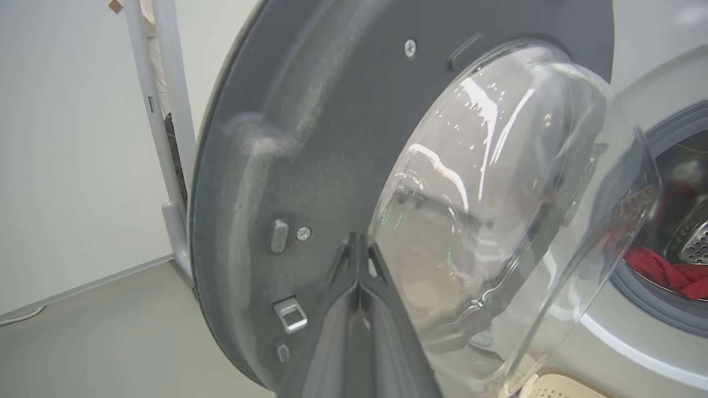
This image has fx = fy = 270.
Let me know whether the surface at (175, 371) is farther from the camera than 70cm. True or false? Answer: false
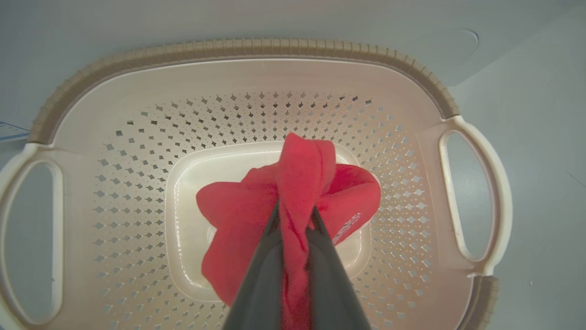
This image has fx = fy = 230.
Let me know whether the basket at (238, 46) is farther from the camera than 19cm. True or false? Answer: false
